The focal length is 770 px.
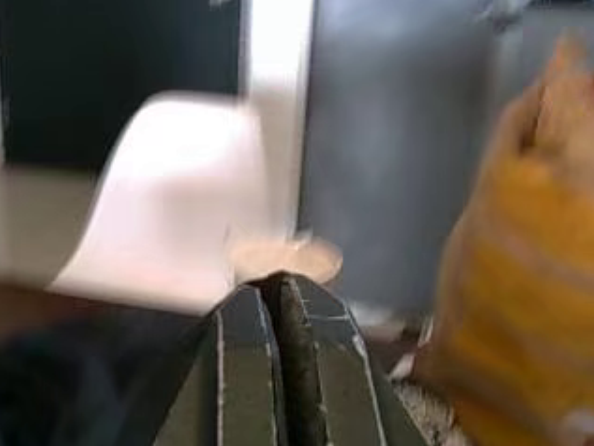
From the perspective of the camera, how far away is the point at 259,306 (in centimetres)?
9.4

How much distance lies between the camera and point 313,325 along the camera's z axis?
0.089 m

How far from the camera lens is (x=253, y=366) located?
0.082m

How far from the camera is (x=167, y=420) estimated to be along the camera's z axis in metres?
0.075

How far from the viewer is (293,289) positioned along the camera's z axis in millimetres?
98

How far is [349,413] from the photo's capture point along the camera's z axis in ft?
0.256
